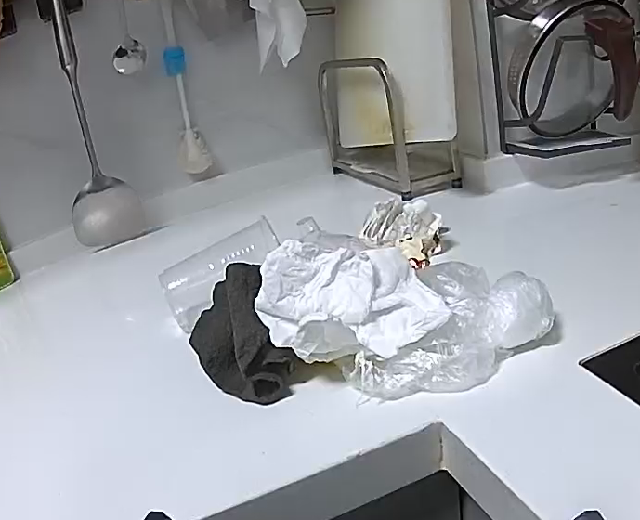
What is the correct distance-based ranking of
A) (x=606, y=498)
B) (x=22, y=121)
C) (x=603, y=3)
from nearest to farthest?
(x=606, y=498)
(x=603, y=3)
(x=22, y=121)

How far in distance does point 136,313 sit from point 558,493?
0.403m

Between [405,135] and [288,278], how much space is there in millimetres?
354

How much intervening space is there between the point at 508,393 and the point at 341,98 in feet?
1.883

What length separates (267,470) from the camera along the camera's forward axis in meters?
0.279

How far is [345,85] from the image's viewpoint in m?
0.757

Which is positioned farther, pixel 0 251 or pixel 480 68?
pixel 0 251

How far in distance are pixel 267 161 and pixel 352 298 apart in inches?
21.16

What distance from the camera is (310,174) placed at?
852 millimetres

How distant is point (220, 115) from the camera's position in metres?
0.786

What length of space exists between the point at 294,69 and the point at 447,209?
34.1 cm

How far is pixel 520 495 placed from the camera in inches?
9.02

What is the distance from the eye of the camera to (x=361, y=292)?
332 millimetres

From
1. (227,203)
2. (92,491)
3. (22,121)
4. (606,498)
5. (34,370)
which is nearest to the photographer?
(606,498)

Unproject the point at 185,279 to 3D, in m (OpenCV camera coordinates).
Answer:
(-0.104, 0.012, 0.436)

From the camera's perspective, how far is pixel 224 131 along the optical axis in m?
0.796

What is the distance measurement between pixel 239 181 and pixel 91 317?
351 mm

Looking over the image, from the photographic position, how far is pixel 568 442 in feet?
0.831

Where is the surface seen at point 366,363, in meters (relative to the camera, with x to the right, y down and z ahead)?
(0.026, 0.059, 0.320)

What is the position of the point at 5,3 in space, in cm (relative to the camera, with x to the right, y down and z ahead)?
(-39.1, -34.2, 58.7)

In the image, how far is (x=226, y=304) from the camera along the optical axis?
378 mm

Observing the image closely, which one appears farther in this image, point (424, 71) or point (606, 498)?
point (424, 71)

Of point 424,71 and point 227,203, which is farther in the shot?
point 227,203
